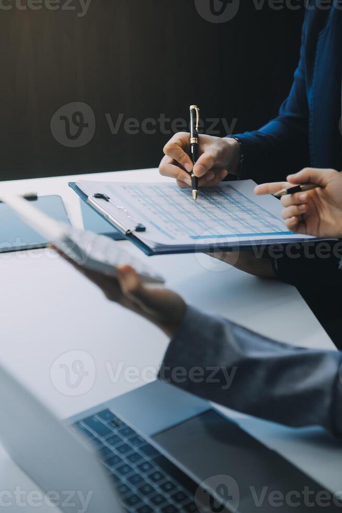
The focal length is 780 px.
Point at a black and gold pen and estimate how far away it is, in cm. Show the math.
Pixel: (194, 144)
Edge pixels: (194, 105), (195, 200)
Size in the image = sqrt((195 - 194)^2 + (200 - 105)^2) = 95 px
Physical size: about 14.9 cm
Depth = focal length * physical size / size in the image = 780 * 14.9 / 95 = 122.3 cm
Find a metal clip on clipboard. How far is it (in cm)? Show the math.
Pixel: (112, 218)
Edge pixels: (88, 197), (142, 231)
Size in the image = sqrt((142 - 88)^2 + (231 - 197)^2) = 64 px
Physical size: about 8.3 cm
Depth = focal length * physical size / size in the image = 780 * 8.3 / 64 = 101.2 cm
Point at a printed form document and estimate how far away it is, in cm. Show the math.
Pixel: (189, 215)
Edge pixels: (89, 201), (306, 236)
Size in the image = sqrt((306 - 89)^2 + (236 - 201)^2) = 220 px
Physical size: about 30.3 cm
Depth = focal length * physical size / size in the image = 780 * 30.3 / 220 = 107.4 cm
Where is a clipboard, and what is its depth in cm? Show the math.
Pixel: (164, 251)
Edge pixels: (68, 184), (311, 238)
Size in the image = sqrt((311 - 68)^2 + (238 - 184)^2) = 249 px
Physical size: about 31.5 cm
Depth = focal length * physical size / size in the image = 780 * 31.5 / 249 = 98.7 cm
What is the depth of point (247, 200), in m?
1.162
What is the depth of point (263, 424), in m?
0.814
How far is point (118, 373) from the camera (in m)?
0.870
